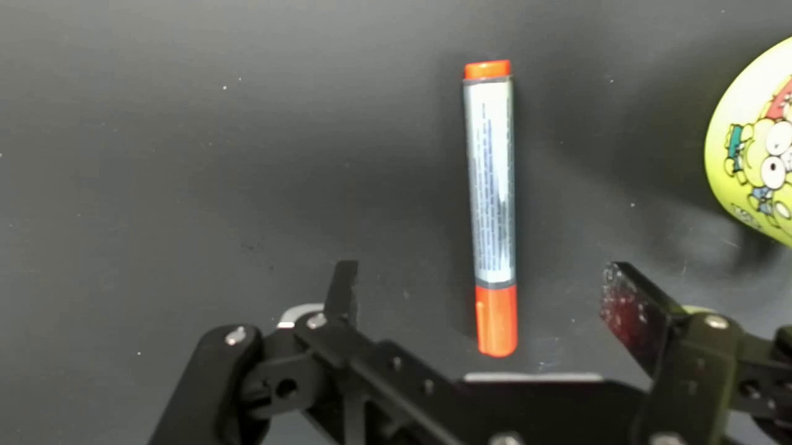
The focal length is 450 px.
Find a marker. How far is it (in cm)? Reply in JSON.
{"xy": [487, 75], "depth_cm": 16.8}
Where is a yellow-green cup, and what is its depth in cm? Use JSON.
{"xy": [749, 133], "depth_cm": 16.4}
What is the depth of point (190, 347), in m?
0.236
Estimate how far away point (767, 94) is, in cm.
16.0
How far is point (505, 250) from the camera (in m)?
0.192
